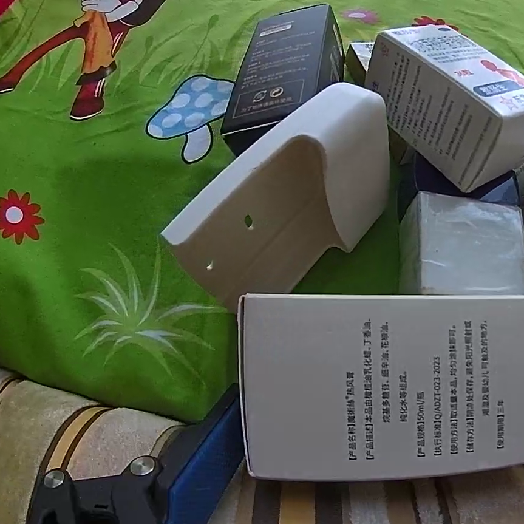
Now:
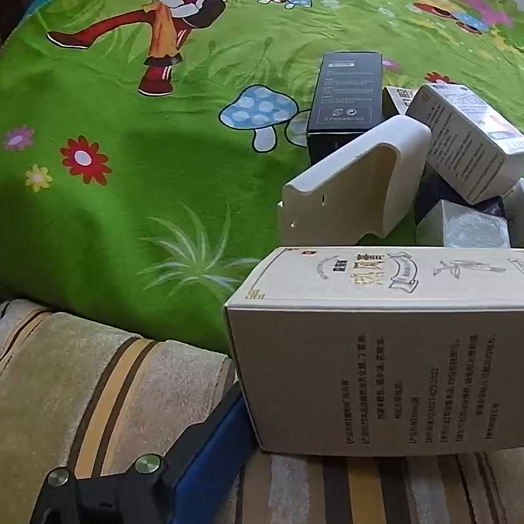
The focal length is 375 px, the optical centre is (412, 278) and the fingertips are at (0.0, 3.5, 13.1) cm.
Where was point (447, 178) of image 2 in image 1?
[430, 157]
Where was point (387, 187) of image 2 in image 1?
[325, 189]
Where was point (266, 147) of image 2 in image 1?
[198, 154]
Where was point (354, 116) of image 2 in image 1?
[279, 97]
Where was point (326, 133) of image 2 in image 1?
[245, 129]
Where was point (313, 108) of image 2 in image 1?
[234, 97]
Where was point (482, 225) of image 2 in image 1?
[482, 221]
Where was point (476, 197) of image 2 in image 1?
[473, 180]
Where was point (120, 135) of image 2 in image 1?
[52, 175]
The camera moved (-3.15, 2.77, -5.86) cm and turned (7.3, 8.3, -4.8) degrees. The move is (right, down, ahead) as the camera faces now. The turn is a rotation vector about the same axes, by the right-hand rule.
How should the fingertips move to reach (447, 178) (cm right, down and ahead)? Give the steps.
Same point in image 1: (430, 157)
Lens distortion: small
With the camera's turn undone = (430, 157) rotated by (-7.3, -8.3, 4.8) degrees = (384, 207)
Parallax in x = 384 - 447 = -63 px
Pixels from centre = 384 - 412 = -28 px
Depth = (focal length · move right - pixels from centre · move ahead) / parallax = (375 · (-3.15) - (-28) · (-5.86)) / (-63) = (-1181.25 - 164.08) / (-63) = -1345.33 / (-63) = 21.4 cm
Right of the camera ≈ 2.1 cm
Down from the camera ≈ -5.9 cm
From the fingertips = (right, down, depth) - fingertips = (2.1, -5.9, 21.4) - (0.0, 3.5, 13.1) = (2.1, -9.4, 8.3) cm
Is that point where the fingertips would close? no
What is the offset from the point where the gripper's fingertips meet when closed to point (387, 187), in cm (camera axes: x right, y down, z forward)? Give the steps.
Same point in image 1: (325, 189)
Lens distortion: small
With the camera's turn undone = (325, 189) rotated by (-7.3, -8.3, 4.8) degrees = (274, 226)
Parallax in x = 274 - 387 = -113 px
Pixels from centre = 274 - 412 = -138 px
Depth = (focal length · move right - pixels from centre · move ahead) / parallax = (375 · (-3.15) - (-138) · (-5.86)) / (-113) = (-1181.25 - 808.68) / (-113) = -1989.93 / (-113) = 17.6 cm
Right of the camera = (x - centre x) · depth / focal length = (387 - 412) · 17.6 / 375 = -1.2 cm
Down from the camera = (y - centre y) · depth / focal length = (187 - 278) · 17.6 / 375 = -4.3 cm
From the fingertips = (right, down, depth) - fingertips = (-1.2, -4.3, 17.6) - (0.0, 3.5, 13.1) = (-1.2, -7.8, 4.5) cm
Is that point where the fingertips would close? no
